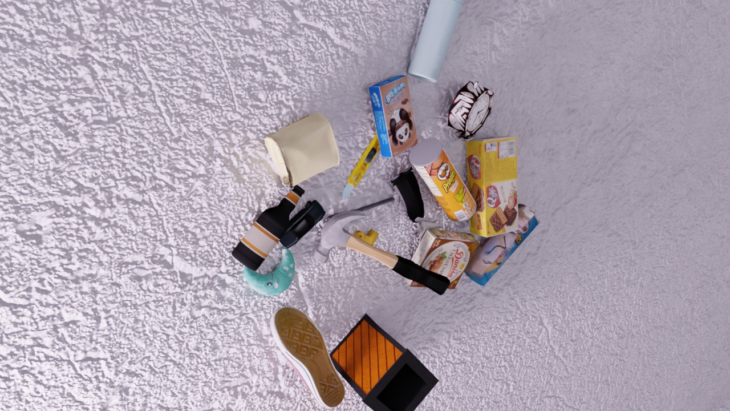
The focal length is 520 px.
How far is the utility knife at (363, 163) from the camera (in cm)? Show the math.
Opposite edges: (378, 139), (342, 198)
Actual size across the view: about 14.6 cm
Apparent size = sqrt((378 - 342)^2 + (198 - 139)^2) = 69 px
Distance from the camera = focal length * actual size / apparent size = 520 * 14.6 / 69 = 110.0 cm
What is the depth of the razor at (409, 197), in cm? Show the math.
Opposite edges: (400, 172), (422, 217)
Actual size across the view: about 11.1 cm
Apparent size = sqrt((422 - 400)^2 + (217 - 172)^2) = 50 px
Distance from the camera = focal length * actual size / apparent size = 520 * 11.1 / 50 = 115.4 cm
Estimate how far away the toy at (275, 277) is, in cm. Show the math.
Opposite edges: (247, 282), (294, 259)
Actual size across the view: about 10.5 cm
Apparent size = sqrt((294 - 247)^2 + (282 - 259)^2) = 52 px
Distance from the camera = focal length * actual size / apparent size = 520 * 10.5 / 52 = 105.0 cm
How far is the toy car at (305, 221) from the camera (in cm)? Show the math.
Opposite edges: (281, 244), (321, 205)
Actual size across the view: about 11.2 cm
Apparent size = sqrt((321 - 281)^2 + (244 - 205)^2) = 56 px
Distance from the camera = focal length * actual size / apparent size = 520 * 11.2 / 56 = 104.0 cm
